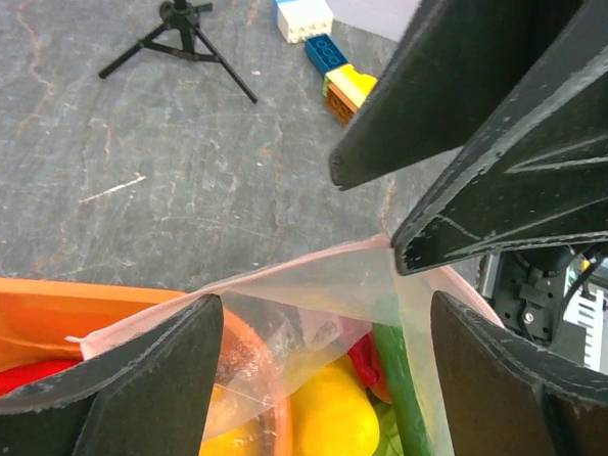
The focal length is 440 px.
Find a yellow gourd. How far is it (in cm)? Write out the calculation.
Position in the image: (334, 418)
Opposite edges: (293, 440), (370, 403)
Span in the image = sqrt((370 - 293)**2 + (440 - 403)**2) = 85 px
Physical span ~ 4.5 cm
Distance = focal length * physical span / span in the image = 440 * 4.5 / 85 = 23.3 cm
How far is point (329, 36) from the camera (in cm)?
61.1
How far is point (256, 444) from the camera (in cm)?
27.8
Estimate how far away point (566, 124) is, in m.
0.104
